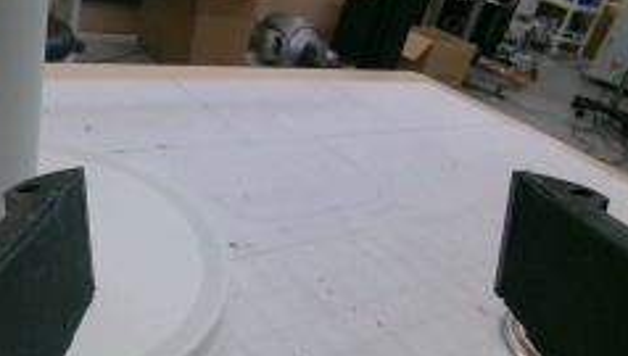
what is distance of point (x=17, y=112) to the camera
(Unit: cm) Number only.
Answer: 22
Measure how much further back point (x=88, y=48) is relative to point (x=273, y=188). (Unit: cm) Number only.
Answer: 200
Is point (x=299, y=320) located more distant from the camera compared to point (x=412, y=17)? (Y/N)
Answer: N.
